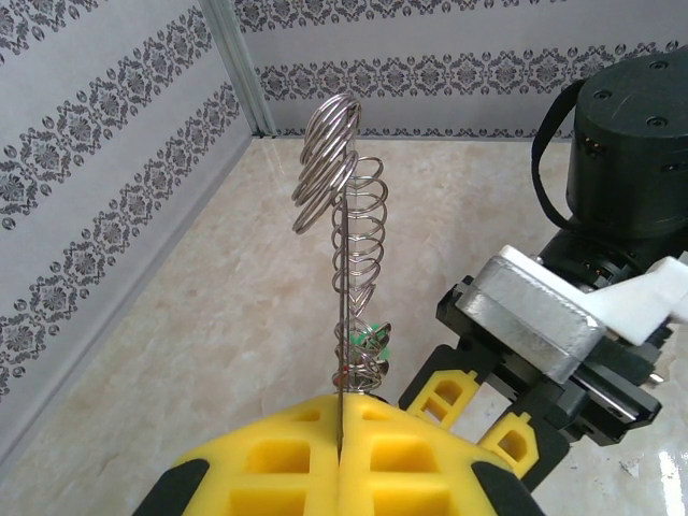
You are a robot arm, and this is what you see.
> Which one is more distant from the lens: the spot at (246, 438) or the spot at (525, 234)? Tell me briefly.
The spot at (525, 234), by depth.
> Which one is more distant from the lens: the spot at (284, 429) or the spot at (53, 173)? Tell me briefly.
The spot at (53, 173), by depth.
> Which one is more distant from the lens: the spot at (53, 56) or the spot at (645, 267)? Tell me briefly.
The spot at (53, 56), by depth.
> Estimate depth: the spot at (27, 263). Tell me briefly.
Roughly 50.5 cm from the viewpoint.
> How much is the distance from the spot at (246, 438) to the spot at (53, 173)? Tell me briefly.
approx 58.1 cm
> How far from the spot at (284, 429) is the spot at (53, 56)? Tell me briefly.
It comes to 61.4 cm.
> Tell me the distance between the spot at (525, 234) and the spot at (645, 267). Tell me briefly.
Around 34.2 cm.
